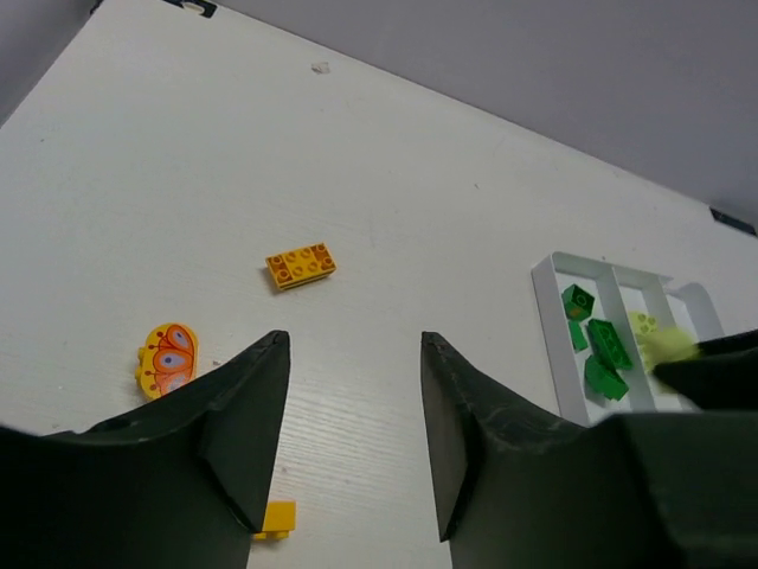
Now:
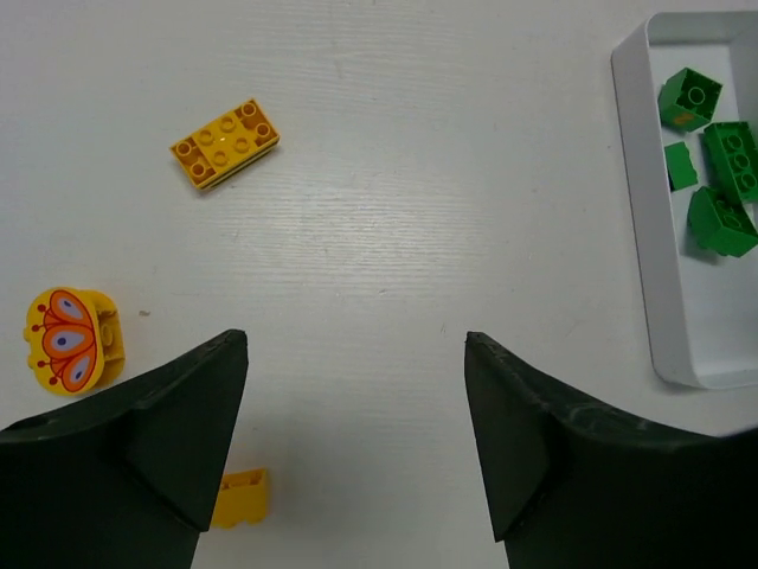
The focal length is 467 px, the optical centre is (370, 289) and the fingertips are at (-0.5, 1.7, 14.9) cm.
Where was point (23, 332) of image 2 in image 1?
[139, 349]
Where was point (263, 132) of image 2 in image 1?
[328, 262]
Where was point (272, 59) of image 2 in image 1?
[334, 227]
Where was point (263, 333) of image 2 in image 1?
[300, 394]
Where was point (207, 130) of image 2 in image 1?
[293, 253]
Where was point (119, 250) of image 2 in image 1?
[210, 316]
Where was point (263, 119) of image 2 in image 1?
[328, 255]
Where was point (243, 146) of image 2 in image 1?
[313, 267]
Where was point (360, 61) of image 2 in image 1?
[385, 240]
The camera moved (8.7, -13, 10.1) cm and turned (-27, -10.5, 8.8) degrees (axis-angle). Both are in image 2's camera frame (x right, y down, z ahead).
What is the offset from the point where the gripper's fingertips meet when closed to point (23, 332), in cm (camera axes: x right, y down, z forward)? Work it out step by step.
Same point in image 1: (139, 349)
Lens distortion: small
Corrected for the turn = (139, 349) rotated by (27, 10.5, -8.8) degrees = (227, 154)
Disparity in x = 227 - 23 = 204 px
Pixels from centre = 227 - 370 = -143 px
Depth = (focal length × move right - pixels from centre × move ahead) / disparity = (467 × 8.7 - (-143) × 10.1) / 204 = (4062.9 - (-1444.3)) / 204 = 5507.2 / 204 = 27.0 cm
Right of the camera ≈ -20.4 cm
Down from the camera ≈ 2.5 cm
Offset = (right, down, depth) - fingertips = (-20.4, 2.5, 27.0) - (-0.5, 1.7, 14.9) = (-19.9, 0.8, 12.1) cm
Is that point where the fingertips would close? no
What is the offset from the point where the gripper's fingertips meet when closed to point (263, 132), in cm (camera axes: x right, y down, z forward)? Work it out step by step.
Same point in image 1: (328, 262)
Lens distortion: small
Corrected for the turn = (328, 262) rotated by (27, 10.5, -8.8) degrees = (392, 18)
Disparity in x = 392 - 263 = 129 px
Pixels from centre = 392 - 370 = 22 px
Depth = (focal length × move right - pixels from centre × move ahead) / disparity = (467 × 8.7 - 22 × 10.1) / 129 = (4062.9 - 222.2) / 129 = 3840.7 / 129 = 29.8 cm
Right of the camera = (x - centre x) × depth / focal length = (263 - 370) × 29.8 / 467 = -6.8 cm
Down from the camera = (y - centre y) × depth / focal length = (132 - 289) × 29.8 / 467 = -10.0 cm
Offset = (right, down, depth) - fingertips = (-6.8, -10.0, 29.8) - (-0.5, 1.7, 14.9) = (-6.3, -11.7, 14.9) cm
Is that point where the fingertips would close? no
